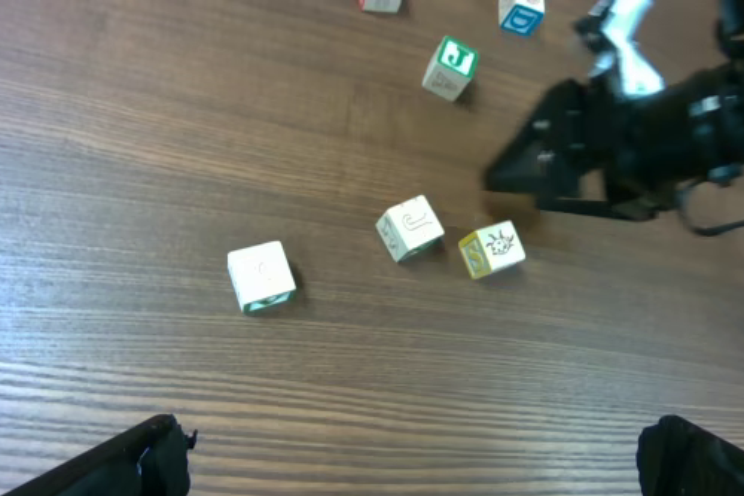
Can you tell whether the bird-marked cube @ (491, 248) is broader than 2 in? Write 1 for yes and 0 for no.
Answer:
0
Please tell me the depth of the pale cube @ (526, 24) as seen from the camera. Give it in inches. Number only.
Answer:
16.8
